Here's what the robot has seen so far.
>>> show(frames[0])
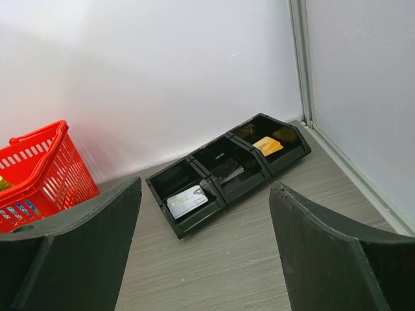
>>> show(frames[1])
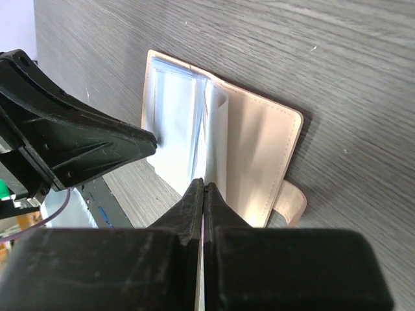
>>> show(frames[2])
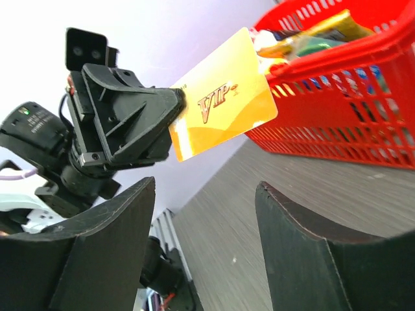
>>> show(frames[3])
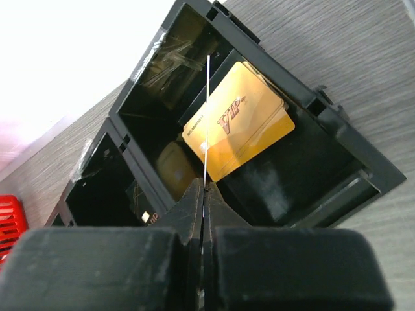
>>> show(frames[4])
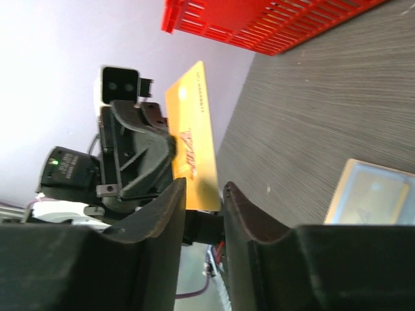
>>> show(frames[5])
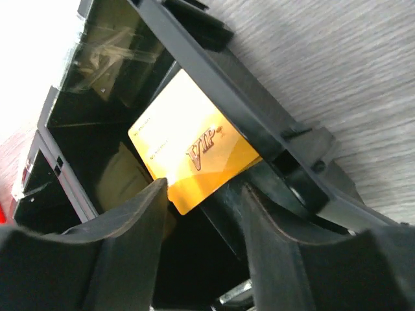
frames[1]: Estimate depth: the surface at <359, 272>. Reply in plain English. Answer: Measured from the camera, the surface at <359, 272> is 0.031 meters away.
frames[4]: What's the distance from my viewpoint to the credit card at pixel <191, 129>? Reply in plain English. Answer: The picture puts the credit card at pixel <191, 129> at a depth of 0.157 meters.
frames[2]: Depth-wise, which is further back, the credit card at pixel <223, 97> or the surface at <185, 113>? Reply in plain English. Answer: Of the credit card at pixel <223, 97> and the surface at <185, 113>, the camera is farther from the surface at <185, 113>.
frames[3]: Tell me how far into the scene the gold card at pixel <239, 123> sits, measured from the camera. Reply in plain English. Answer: The distance from the camera to the gold card at pixel <239, 123> is 0.205 meters.
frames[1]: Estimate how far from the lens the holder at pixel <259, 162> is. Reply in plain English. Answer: Measured from the camera, the holder at pixel <259, 162> is 0.153 meters away.
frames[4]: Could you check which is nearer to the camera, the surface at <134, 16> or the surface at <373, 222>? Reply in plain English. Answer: The nearer to the camera, of the surface at <134, 16> and the surface at <373, 222>, is the surface at <373, 222>.
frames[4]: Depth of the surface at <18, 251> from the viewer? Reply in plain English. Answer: By my estimate, the surface at <18, 251> is 0.032 meters from the camera.
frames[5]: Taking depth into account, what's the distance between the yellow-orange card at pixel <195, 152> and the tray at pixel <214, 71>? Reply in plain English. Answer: Measured in 3D, the distance from the yellow-orange card at pixel <195, 152> to the tray at pixel <214, 71> is 0.079 meters.
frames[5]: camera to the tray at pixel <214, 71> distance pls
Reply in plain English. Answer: The tray at pixel <214, 71> has a depth from the camera of 0.093 meters.
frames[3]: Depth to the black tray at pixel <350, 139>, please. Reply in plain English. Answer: The depth of the black tray at pixel <350, 139> is 0.124 meters.
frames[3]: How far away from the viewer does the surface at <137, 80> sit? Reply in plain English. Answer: The camera is separated from the surface at <137, 80> by 0.196 meters.
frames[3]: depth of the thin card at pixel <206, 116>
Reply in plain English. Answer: The distance from the camera to the thin card at pixel <206, 116> is 0.225 meters.
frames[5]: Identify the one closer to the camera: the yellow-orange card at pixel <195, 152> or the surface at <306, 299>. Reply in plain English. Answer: Between the yellow-orange card at pixel <195, 152> and the surface at <306, 299>, the one that comes first in depth is the surface at <306, 299>.
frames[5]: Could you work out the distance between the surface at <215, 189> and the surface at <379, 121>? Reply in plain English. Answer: From the surface at <215, 189> to the surface at <379, 121> it is 0.097 meters.
